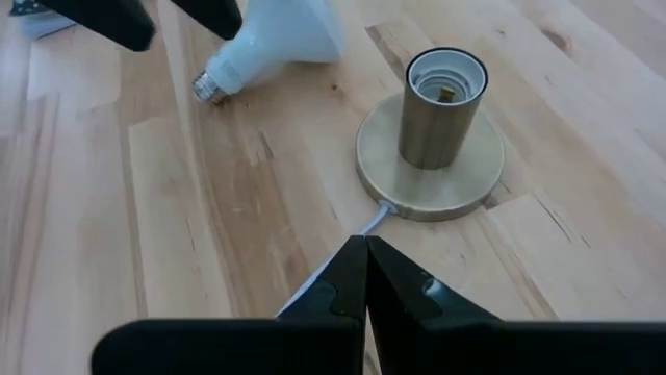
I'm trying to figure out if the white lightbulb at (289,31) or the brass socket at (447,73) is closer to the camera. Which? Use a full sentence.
Looking at the white lightbulb at (289,31) and the brass socket at (447,73), what sits nearer the lens is the brass socket.
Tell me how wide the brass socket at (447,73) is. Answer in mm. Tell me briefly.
The brass socket at (447,73) has a width of 38 mm.
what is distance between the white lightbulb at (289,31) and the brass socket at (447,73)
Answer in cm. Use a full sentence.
The distance separating the white lightbulb at (289,31) and the brass socket at (447,73) is roughly 11.9 cm.
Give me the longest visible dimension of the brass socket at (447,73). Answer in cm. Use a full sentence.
The physical length of the brass socket at (447,73) comes to roughly 7.0 cm.
